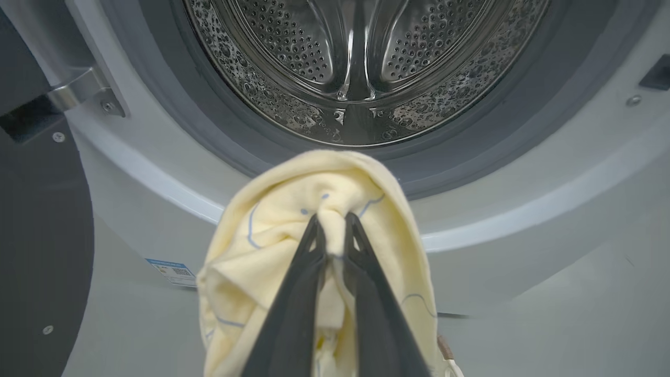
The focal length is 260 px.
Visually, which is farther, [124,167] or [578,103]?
[124,167]

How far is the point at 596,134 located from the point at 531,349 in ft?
1.48

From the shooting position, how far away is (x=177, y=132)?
211mm

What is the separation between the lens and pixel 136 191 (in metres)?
0.25

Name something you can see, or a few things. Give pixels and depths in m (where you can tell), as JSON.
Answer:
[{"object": "grey gasket", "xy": [173, 105], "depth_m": 0.188}, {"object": "door", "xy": [37, 235]}]

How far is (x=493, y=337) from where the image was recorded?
451mm

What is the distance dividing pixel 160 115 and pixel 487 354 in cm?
58.1

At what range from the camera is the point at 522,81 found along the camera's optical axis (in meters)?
0.18

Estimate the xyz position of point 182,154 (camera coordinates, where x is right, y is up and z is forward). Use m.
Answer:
(-0.137, 0.025, 0.231)

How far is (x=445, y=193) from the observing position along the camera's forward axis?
24.6 cm

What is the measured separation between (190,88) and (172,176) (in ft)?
0.34

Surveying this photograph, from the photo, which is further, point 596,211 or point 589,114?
point 596,211

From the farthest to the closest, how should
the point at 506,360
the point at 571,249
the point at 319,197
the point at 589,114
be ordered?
the point at 506,360
the point at 571,249
the point at 589,114
the point at 319,197

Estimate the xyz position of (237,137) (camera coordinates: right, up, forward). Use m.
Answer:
(-0.083, 0.038, 0.222)

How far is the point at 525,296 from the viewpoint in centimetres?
50.4

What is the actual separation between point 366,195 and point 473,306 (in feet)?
1.37

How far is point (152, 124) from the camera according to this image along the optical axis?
207 millimetres

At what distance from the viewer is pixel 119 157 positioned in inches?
8.86
